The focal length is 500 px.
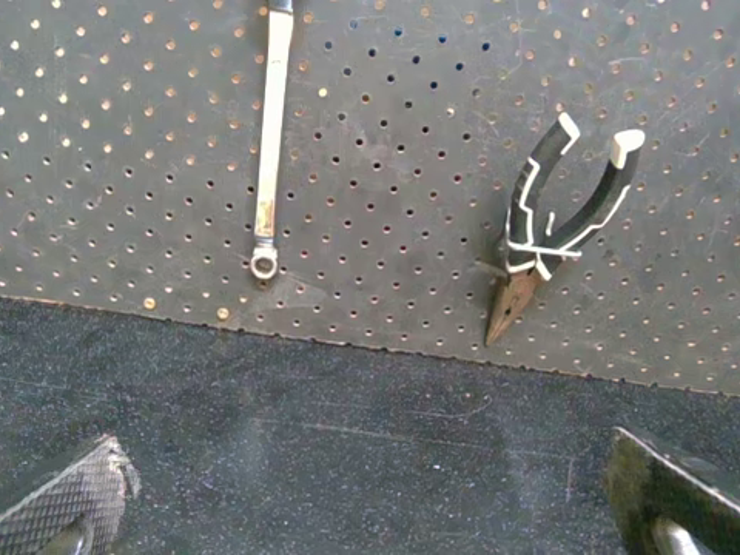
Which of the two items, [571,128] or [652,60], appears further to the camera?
[652,60]

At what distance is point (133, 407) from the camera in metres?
0.281

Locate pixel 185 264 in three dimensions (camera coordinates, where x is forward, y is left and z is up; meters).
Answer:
(0.334, 0.125, 0.009)

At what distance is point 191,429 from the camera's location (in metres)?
0.276

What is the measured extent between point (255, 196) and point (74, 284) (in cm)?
14.5

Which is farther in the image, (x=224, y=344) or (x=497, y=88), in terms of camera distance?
(x=224, y=344)

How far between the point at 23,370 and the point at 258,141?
0.197 m

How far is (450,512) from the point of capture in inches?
10.22

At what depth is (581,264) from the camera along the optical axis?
1.120 feet

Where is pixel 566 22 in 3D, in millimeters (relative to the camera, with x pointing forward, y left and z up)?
(284, -111, 144)

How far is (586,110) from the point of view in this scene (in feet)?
0.994

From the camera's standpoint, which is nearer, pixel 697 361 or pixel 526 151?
pixel 526 151

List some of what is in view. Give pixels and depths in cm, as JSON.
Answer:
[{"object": "wrench", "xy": [270, 139], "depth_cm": 30.0}, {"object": "pliers", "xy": [523, 239], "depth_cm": 29.6}]

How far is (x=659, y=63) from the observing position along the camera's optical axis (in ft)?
0.966

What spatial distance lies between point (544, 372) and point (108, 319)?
12.45 inches

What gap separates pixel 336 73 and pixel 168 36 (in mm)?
98

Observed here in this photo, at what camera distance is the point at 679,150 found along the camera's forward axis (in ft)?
1.030

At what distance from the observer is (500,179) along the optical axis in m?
0.317
